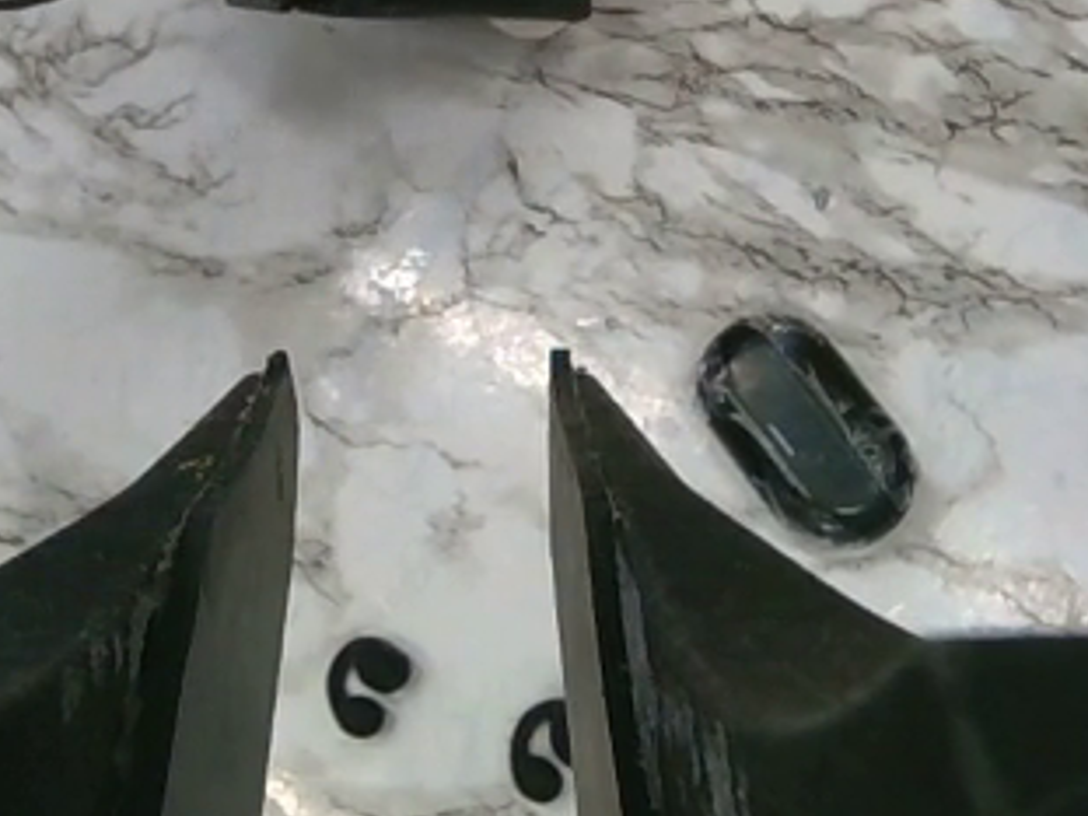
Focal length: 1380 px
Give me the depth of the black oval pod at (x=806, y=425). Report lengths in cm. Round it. approximately 36 cm
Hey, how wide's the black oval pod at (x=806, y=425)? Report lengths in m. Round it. approximately 0.04 m
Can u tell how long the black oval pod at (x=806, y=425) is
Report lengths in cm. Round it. approximately 7 cm
